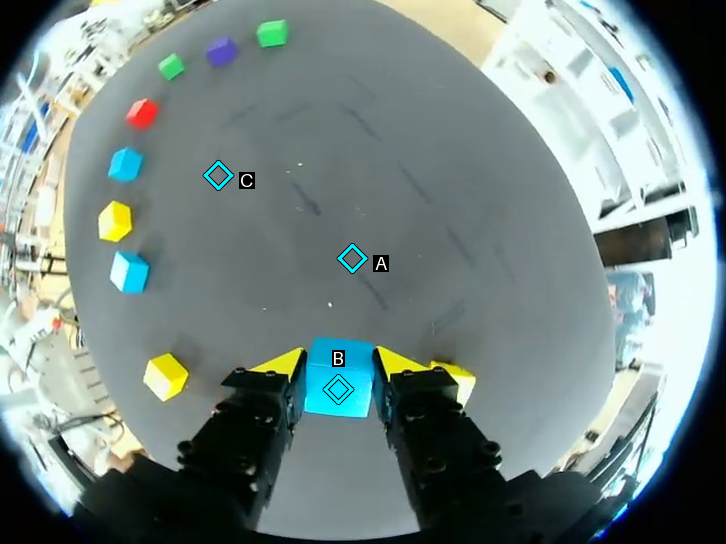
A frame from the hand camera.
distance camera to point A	18.5 centimeters
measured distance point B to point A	10.8 centimeters
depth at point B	9.3 centimeters
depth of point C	18.8 centimeters
